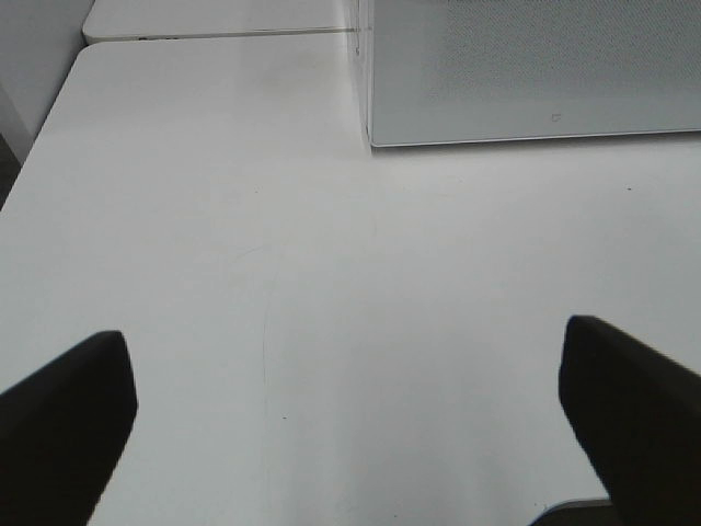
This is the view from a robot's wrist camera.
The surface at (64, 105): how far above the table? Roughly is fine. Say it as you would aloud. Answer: zero inches
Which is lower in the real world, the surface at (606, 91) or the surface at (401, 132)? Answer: the surface at (401, 132)
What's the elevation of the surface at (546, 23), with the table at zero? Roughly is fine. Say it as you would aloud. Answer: five inches
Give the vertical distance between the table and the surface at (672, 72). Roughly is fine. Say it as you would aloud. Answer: three inches
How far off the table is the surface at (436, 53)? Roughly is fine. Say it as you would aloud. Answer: four inches
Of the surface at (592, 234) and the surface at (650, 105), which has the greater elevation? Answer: the surface at (650, 105)
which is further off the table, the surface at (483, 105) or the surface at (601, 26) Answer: the surface at (601, 26)
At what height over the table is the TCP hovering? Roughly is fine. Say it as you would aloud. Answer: ten inches
